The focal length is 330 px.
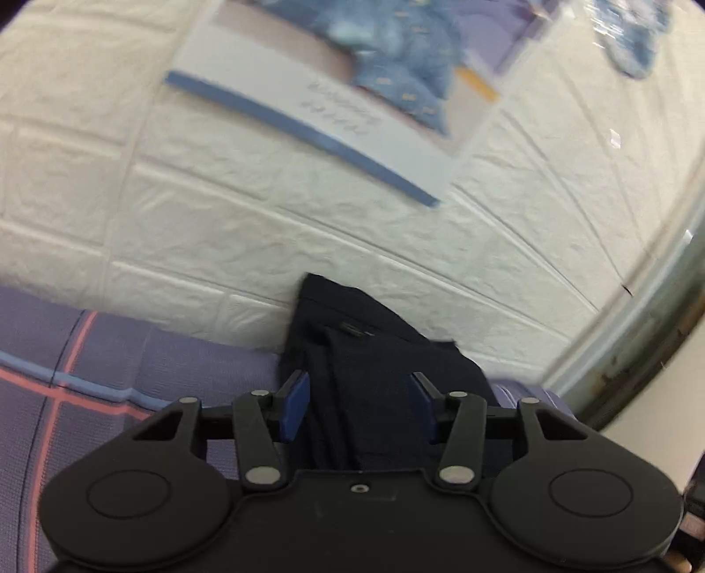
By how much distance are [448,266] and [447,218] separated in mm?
57

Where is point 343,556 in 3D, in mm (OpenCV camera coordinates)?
(-4, 40, 39)

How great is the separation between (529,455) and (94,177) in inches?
10.55

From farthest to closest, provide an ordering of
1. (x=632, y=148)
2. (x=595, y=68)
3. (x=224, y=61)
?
1. (x=632, y=148)
2. (x=595, y=68)
3. (x=224, y=61)

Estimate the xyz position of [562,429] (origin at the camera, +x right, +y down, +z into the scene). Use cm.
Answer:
(5.5, 3.7, 7.5)

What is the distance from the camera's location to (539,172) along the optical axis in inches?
11.39

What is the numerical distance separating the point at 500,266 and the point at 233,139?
30.2 cm

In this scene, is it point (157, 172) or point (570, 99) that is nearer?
point (157, 172)

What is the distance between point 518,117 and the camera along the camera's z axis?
24.2 centimetres

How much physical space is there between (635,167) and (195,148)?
0.54 m

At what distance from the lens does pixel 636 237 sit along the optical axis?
0.45 meters

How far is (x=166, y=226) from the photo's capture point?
0.20 metres

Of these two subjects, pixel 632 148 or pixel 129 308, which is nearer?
pixel 129 308

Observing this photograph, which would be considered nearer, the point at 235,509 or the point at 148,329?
the point at 235,509

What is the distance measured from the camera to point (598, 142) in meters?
0.29

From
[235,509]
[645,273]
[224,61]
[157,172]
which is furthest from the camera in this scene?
[645,273]

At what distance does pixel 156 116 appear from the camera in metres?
0.15

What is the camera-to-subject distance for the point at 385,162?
0.768 feet

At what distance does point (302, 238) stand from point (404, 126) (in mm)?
116

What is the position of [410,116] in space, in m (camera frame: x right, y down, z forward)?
(0.032, -0.134, 0.215)

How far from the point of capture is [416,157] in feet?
0.79

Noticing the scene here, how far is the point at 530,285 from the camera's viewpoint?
15.73 inches

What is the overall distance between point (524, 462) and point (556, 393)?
2.116ft
